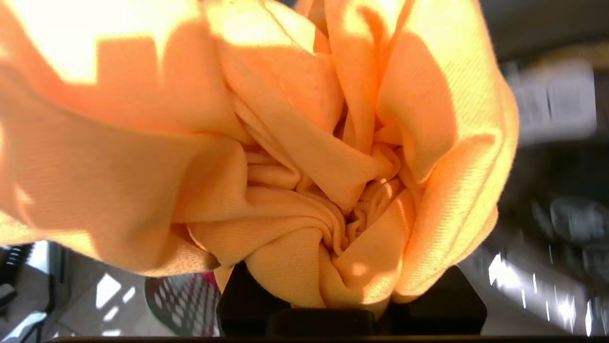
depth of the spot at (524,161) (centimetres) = 29
